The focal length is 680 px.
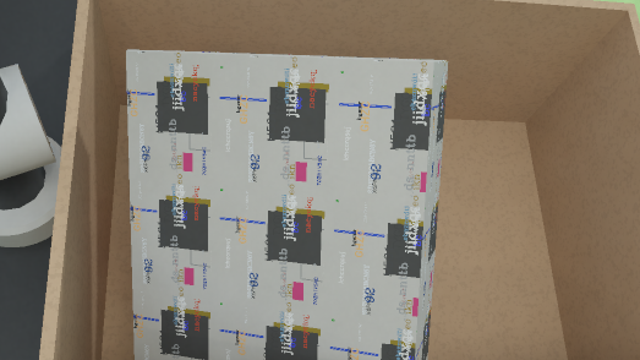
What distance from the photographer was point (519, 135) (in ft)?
2.070

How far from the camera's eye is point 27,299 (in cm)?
50.3

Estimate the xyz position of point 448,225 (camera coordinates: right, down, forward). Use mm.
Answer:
(110, 40, 581)

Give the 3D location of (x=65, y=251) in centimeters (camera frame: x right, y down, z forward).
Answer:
(-13.3, 3.8, 35.5)

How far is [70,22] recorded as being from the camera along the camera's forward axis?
603 mm

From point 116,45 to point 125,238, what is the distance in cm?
14.7

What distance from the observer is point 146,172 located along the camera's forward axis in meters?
0.379

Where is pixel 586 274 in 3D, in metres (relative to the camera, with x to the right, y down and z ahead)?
(0.208, 0.074, 0.527)

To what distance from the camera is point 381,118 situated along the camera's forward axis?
33.4 cm

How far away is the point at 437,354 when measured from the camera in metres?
0.534

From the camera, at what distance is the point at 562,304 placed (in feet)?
1.842

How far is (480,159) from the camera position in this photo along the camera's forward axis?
61.3 cm

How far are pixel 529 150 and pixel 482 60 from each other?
12.8cm

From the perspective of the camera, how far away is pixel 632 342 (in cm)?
46.9
